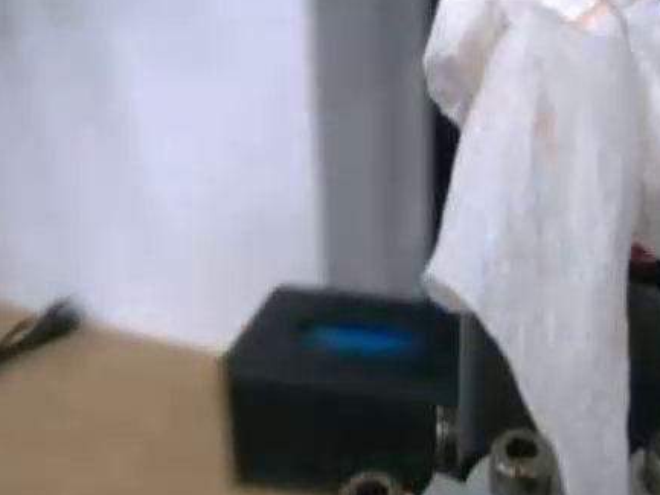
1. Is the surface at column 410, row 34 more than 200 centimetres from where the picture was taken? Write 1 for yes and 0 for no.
0
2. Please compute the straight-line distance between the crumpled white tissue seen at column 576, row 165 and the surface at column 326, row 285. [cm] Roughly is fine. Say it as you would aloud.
Sixty-eight centimetres
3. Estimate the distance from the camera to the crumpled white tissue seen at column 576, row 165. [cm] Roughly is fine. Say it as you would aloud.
Eleven centimetres
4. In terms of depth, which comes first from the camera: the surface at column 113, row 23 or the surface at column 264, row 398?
The surface at column 264, row 398
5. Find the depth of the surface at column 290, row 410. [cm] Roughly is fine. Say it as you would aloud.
Sixty-four centimetres
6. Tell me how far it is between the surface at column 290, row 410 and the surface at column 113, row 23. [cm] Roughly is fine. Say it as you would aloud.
Thirty-eight centimetres
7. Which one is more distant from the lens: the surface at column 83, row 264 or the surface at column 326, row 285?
The surface at column 83, row 264
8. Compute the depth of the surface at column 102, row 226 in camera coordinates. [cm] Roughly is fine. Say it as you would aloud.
Ninety-one centimetres
